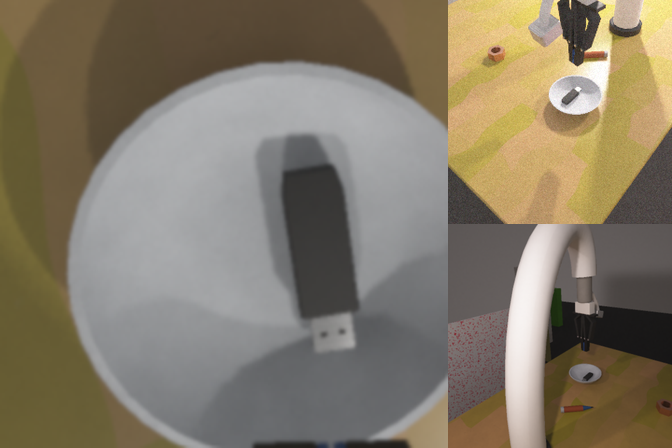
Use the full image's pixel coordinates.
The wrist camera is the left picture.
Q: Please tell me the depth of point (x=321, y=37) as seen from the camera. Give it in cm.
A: 19.8 cm
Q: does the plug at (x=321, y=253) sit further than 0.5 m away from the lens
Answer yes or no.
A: No
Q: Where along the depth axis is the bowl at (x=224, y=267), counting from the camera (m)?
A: 0.213 m
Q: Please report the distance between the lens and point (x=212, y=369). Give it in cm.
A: 21.8 cm
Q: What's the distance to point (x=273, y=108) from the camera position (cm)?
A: 19.1 cm
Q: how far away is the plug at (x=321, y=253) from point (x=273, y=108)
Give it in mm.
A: 42 mm
